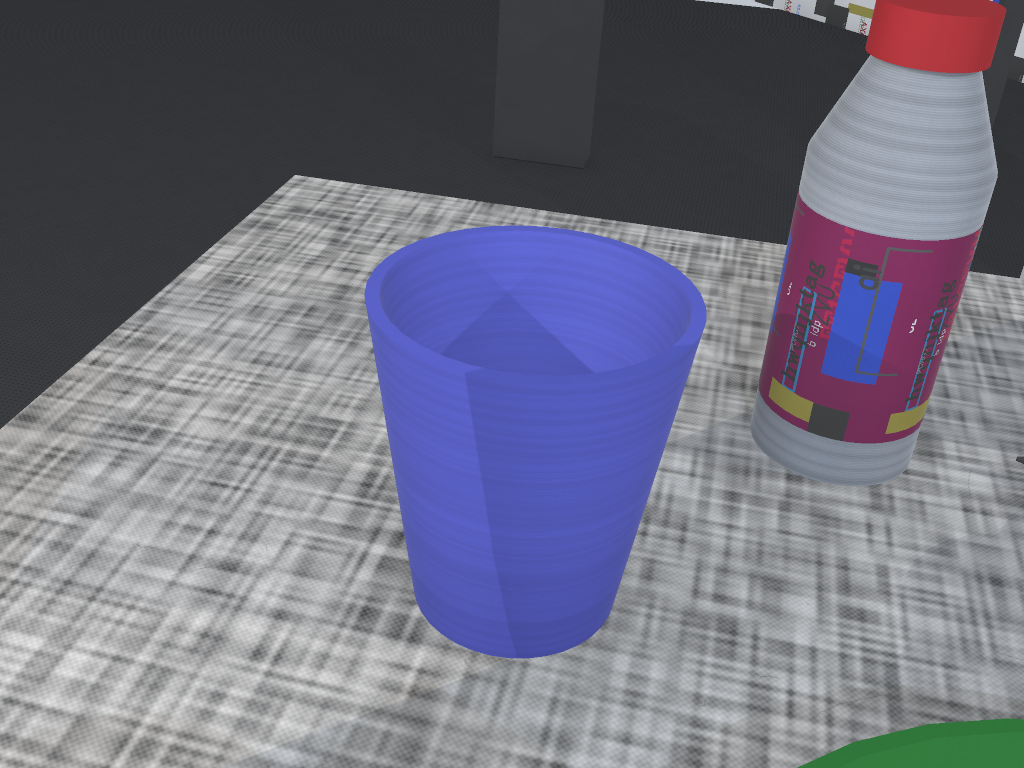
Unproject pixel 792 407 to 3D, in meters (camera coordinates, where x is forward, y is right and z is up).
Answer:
(0.306, 0.079, -0.007)

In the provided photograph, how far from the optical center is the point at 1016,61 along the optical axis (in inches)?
137.23

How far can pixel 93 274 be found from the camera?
198.9 centimetres

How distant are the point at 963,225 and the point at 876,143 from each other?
0.031 m

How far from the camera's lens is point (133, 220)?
2201 mm

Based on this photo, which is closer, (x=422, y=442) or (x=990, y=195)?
(x=422, y=442)

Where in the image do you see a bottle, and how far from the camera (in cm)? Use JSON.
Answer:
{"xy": [881, 246], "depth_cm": 27.2}

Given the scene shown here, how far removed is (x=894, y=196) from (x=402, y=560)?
0.151 m

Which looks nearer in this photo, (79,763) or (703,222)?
(79,763)

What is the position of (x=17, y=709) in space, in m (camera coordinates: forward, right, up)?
(0.226, -0.103, -0.068)

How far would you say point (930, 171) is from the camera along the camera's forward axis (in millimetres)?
262

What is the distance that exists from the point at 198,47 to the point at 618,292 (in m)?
3.361

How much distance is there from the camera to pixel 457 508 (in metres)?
0.220

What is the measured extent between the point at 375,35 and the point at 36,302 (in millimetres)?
1968

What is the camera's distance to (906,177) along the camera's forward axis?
0.263m

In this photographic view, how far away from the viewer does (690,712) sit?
0.772 feet

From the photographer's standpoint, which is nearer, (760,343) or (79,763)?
(79,763)

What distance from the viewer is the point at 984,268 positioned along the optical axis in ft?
7.327
